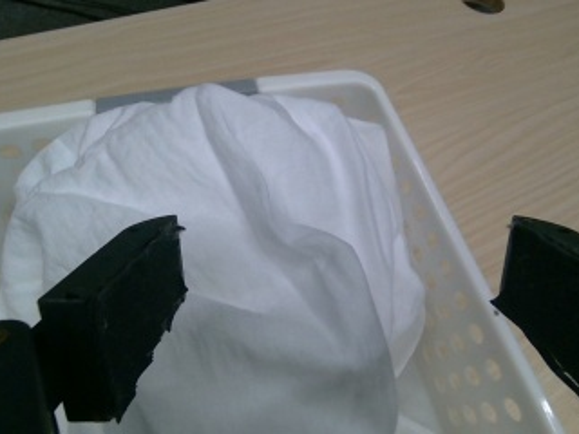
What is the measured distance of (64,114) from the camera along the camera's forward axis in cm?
18.8

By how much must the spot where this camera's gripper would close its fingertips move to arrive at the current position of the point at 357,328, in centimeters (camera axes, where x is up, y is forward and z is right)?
(-3.2, 2.5, 0.9)

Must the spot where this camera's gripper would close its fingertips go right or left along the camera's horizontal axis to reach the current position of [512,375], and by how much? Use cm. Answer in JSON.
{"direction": "right", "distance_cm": 7.0}

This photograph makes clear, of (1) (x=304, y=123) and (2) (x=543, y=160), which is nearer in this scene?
(1) (x=304, y=123)

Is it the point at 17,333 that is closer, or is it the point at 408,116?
the point at 17,333

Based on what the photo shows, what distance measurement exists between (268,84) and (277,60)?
0.492ft

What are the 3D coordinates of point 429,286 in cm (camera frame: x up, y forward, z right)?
(-3.4, 19.0, 6.9)

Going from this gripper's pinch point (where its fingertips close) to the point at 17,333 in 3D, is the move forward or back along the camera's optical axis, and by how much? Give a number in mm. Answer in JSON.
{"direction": "back", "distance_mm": 50}

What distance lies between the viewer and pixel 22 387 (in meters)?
0.052

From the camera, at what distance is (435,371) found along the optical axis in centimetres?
19.9

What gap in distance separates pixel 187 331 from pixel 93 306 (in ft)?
0.263

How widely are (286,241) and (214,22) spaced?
0.956ft

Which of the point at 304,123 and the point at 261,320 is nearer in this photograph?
the point at 261,320

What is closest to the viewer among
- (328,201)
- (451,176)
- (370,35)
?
(328,201)

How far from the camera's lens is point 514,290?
85mm

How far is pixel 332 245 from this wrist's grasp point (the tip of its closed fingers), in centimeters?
3.2

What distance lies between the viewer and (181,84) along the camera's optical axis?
1.051 feet

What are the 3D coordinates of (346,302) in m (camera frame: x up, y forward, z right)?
(-0.031, 0.139, 0.021)

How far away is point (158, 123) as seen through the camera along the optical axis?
161mm

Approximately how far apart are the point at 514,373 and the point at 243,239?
0.375 ft

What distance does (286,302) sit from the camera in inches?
5.51

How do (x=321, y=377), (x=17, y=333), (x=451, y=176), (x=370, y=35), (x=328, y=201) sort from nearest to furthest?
1. (x=17, y=333)
2. (x=321, y=377)
3. (x=328, y=201)
4. (x=451, y=176)
5. (x=370, y=35)

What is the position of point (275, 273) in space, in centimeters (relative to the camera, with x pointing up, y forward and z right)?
(-2.1, 14.3, -0.5)

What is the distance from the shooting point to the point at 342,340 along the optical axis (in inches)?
5.37

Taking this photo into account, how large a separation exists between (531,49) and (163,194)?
1.284 feet

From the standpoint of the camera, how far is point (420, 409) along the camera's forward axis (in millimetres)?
209
